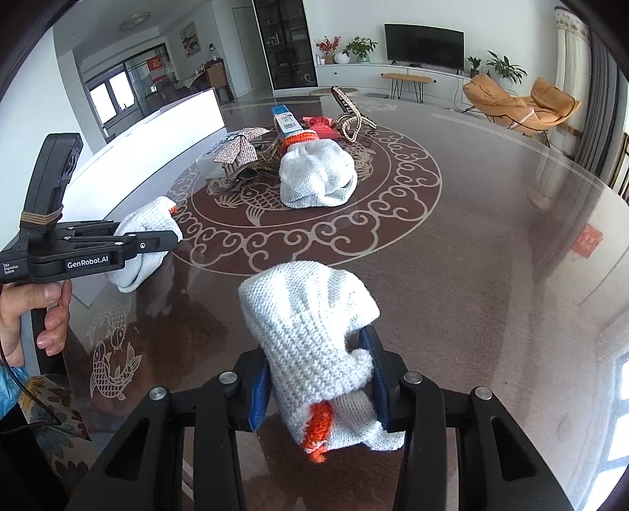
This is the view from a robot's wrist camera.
1. Could you work out the distance between the orange cuff at (318, 424) and the surface at (258, 170)? Give it in centimetres.
27.0
